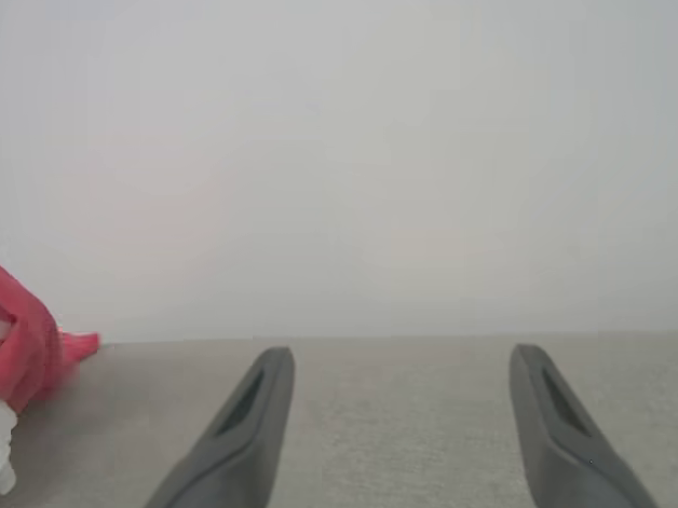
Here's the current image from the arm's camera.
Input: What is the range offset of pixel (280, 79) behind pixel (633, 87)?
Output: Approx. 8.8 centimetres.
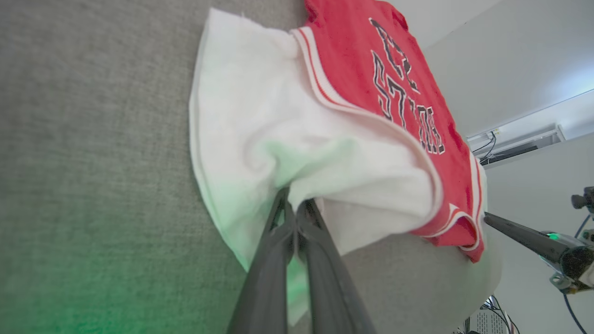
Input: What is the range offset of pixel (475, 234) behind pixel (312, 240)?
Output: Approx. 17.1 centimetres.
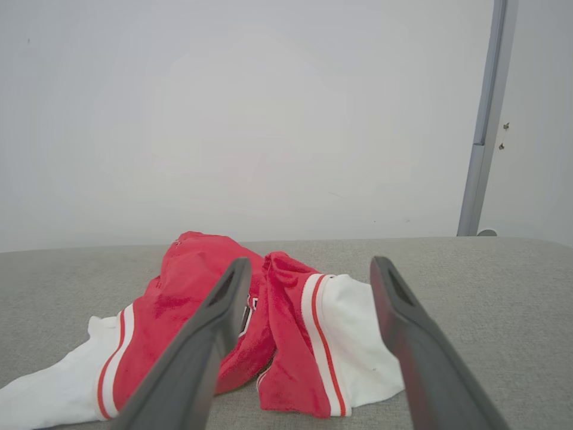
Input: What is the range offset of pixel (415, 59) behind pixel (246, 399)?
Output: Approx. 23.3 centimetres.
